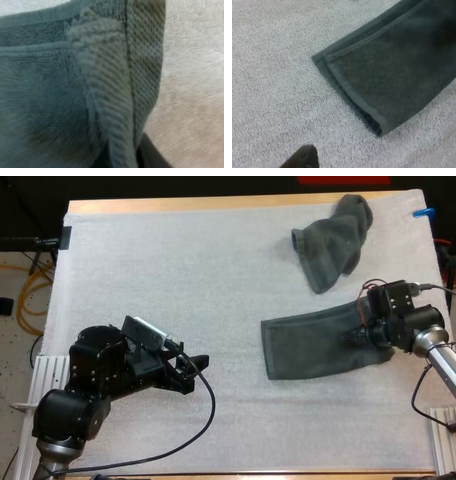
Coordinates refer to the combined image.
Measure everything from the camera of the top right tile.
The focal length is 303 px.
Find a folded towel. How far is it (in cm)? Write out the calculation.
Location: (407, 65)
Edges: (387, 10), (444, 87)
Size in the image = √((444 − 387)² + (87 − 10)²) = 96 px
Physical size ≈ 14.8 cm
Depth = focal length × physical size ÷ size in the image = 303 × 14.8 ÷ 96 = 46.7 cm
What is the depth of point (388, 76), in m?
0.426
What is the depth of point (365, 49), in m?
0.430
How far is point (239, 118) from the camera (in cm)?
32.8
